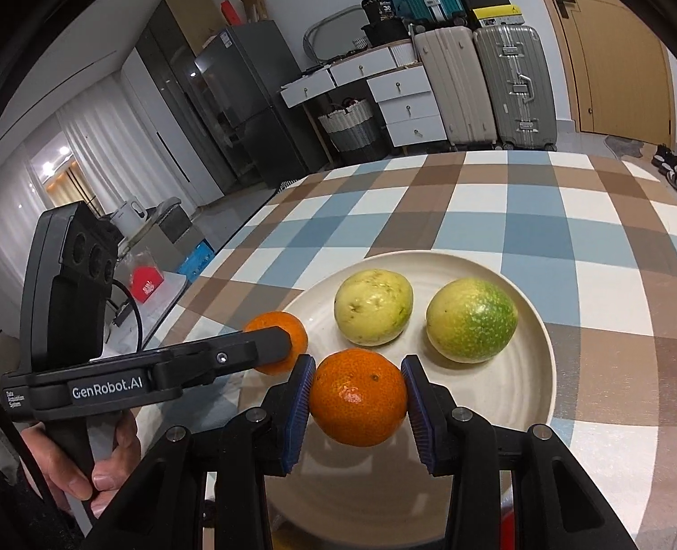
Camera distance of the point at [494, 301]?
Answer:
12.4 cm
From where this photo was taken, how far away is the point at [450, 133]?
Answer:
135.4 cm
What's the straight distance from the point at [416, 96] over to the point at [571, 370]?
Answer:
160.7 cm
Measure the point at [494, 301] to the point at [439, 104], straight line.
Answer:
155.9 cm
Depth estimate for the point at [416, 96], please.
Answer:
127.7 cm
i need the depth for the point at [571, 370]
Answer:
11.3 cm
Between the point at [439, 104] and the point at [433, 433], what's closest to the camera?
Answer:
the point at [433, 433]
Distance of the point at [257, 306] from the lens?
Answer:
29.3 cm
